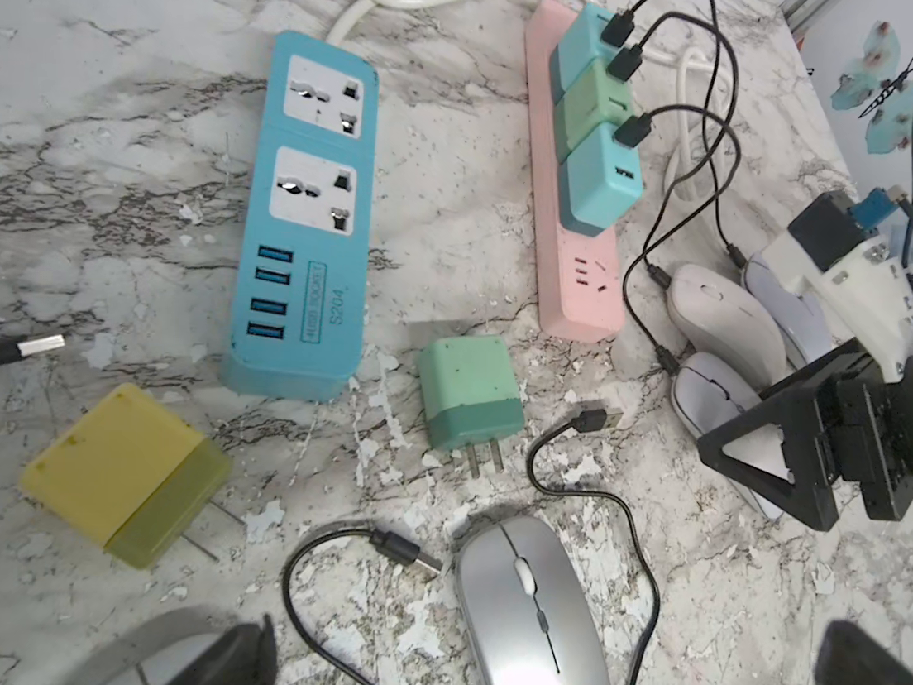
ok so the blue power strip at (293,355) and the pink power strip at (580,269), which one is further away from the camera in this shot the pink power strip
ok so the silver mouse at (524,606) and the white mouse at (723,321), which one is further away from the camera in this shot the white mouse
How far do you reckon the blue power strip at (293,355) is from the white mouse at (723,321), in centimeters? 27.2 cm
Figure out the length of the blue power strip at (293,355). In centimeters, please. 16.2 cm
